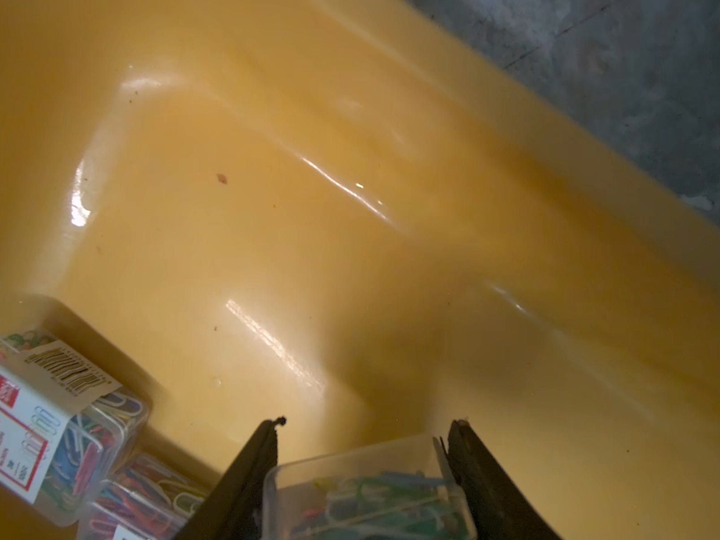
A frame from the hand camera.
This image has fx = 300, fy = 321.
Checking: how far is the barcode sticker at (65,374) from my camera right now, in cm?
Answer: It's 12.4 cm away.
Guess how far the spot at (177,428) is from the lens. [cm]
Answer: The depth is 13.9 cm.
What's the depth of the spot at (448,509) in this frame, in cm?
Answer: That's 6.9 cm.
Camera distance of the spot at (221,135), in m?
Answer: Approximately 0.116 m.
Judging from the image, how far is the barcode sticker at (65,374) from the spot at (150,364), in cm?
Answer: 3.0 cm
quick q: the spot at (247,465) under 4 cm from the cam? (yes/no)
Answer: No
